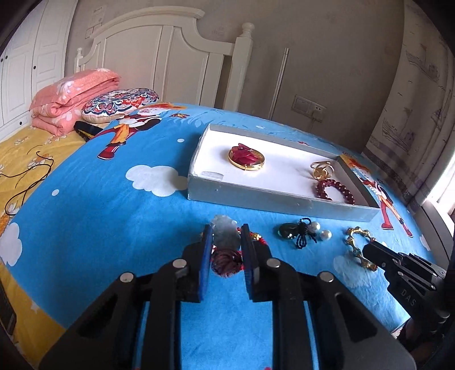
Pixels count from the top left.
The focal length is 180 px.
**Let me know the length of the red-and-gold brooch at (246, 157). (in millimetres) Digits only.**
56

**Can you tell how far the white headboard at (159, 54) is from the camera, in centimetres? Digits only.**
73.2

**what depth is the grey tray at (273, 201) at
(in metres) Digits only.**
0.189

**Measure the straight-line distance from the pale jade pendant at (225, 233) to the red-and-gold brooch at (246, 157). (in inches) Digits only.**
6.2

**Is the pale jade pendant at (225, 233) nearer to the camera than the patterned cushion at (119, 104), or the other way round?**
pale jade pendant

